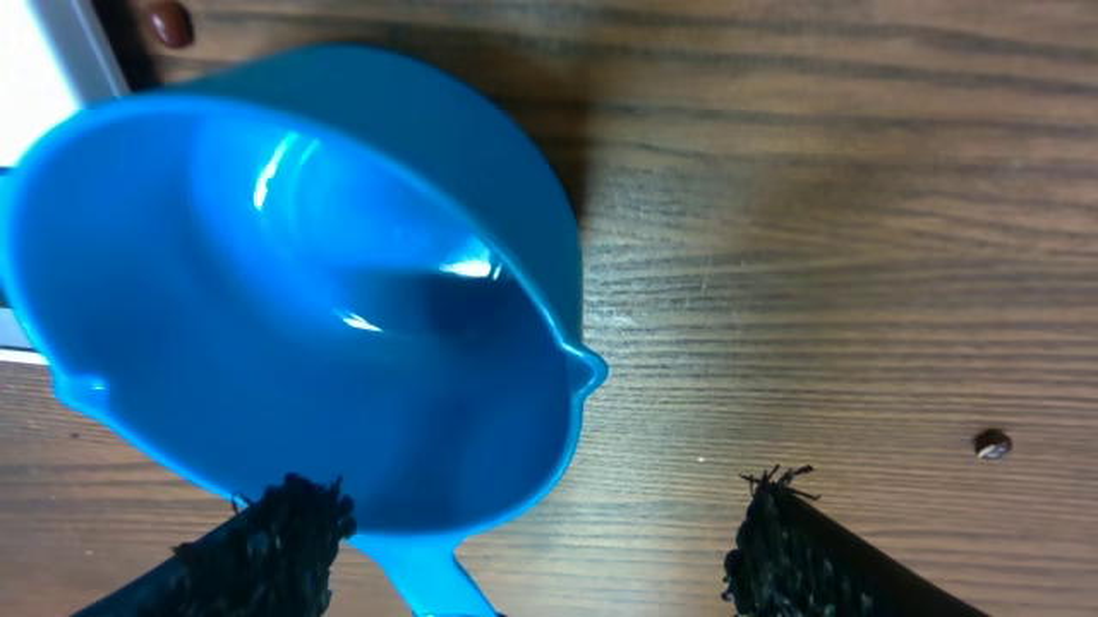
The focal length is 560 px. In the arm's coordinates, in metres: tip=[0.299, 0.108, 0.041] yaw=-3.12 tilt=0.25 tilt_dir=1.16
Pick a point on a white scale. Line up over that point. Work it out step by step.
White scale: pixel (59, 65)
Where the gripper would land: (544, 500)
Error right in the picture ≈ -0.081 m
Error up in the picture ≈ 0.063 m
Picture right, in the arm's axes = (cos(yaw), sin(yaw)) = (cos(-3.12), sin(-3.12)) = (-1.000, -0.022)
Picture up, in the arm's axes = (-sin(yaw), cos(yaw)) = (0.022, -1.000)
Move = error right × picture right + error up × picture up = -0.081 × (-1.000, -0.022) + 0.063 × (0.022, -1.000) = (0.082, -0.061) m
New position = tip + move = (0.299, 0.108) + (0.082, -0.061) = (0.381, 0.047) m
Distance to move = √(0.082² + (-0.061)²) = 0.102 m
Lined up before the move (within 0.02 m)? 0.102 ≥ 0.02, so no
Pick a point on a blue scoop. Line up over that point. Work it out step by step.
Blue scoop: pixel (292, 264)
Where the gripper would land: (544, 500)
Error right in the picture ≈ -0.061 m
Error up in the picture ≈ 0.018 m
Picture right, in the arm's axes = (cos(yaw), sin(yaw)) = (cos(-3.12), sin(-3.12)) = (-1.000, -0.022)
Picture up, in the arm's axes = (-sin(yaw), cos(yaw)) = (0.022, -1.000)
Move = error right × picture right + error up × picture up = -0.061 × (-1.000, -0.022) + 0.018 × (0.022, -1.000) = (0.061, -0.017) m
New position = tip + move = (0.299, 0.108) + (0.061, -0.017) = (0.360, 0.091) m
Distance to move = √(0.061² + (-0.017)²) = 0.063 m
Lined up before the move (within 0.02 m)? 0.063 ≥ 0.02, so no
